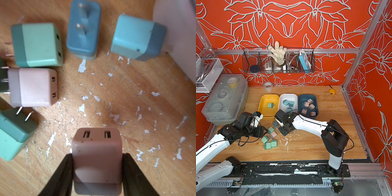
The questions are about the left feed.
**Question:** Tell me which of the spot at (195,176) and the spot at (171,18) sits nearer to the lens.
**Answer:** spot at (171,18)

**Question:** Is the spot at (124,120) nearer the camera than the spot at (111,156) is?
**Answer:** no

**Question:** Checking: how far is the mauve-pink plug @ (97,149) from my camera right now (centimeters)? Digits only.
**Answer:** 8.2

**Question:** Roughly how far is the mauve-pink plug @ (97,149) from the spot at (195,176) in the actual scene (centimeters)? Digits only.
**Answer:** 18.1

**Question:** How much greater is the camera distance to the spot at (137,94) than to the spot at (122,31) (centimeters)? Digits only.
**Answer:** 4.9

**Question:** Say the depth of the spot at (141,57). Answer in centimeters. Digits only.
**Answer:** 12.3

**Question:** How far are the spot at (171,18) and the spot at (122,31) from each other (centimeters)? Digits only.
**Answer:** 4.0

